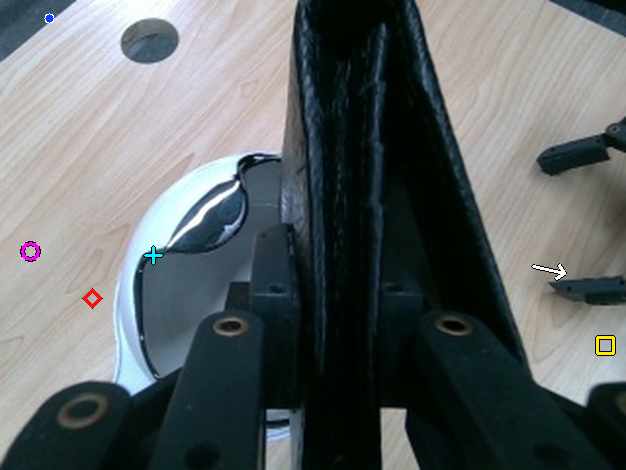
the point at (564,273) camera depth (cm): 30.9
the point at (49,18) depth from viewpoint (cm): 110.1
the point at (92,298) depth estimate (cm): 27.1
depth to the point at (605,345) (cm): 29.3
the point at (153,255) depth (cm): 17.0
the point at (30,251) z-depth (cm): 27.8
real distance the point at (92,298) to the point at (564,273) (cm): 32.2
